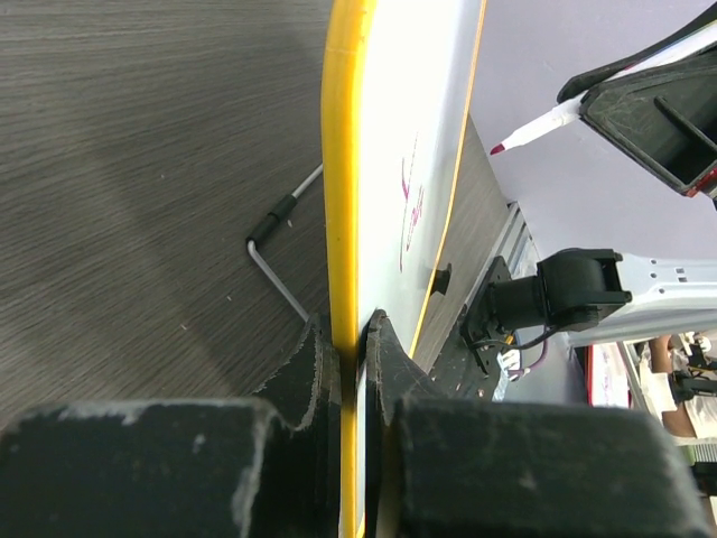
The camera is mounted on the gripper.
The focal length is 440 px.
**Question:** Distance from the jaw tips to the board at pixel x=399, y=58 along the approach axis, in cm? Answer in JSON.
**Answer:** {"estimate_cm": 2.8}

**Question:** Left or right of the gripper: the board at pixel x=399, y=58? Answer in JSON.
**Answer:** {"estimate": "right"}

